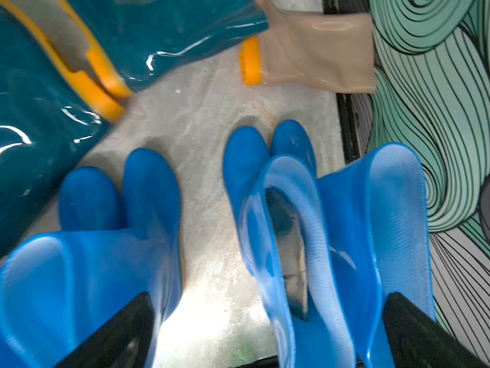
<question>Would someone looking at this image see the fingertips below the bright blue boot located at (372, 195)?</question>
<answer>yes</answer>
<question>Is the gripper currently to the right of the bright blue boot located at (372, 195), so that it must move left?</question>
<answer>no</answer>
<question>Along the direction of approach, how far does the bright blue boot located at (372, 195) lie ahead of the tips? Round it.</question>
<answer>roughly 4 in</answer>
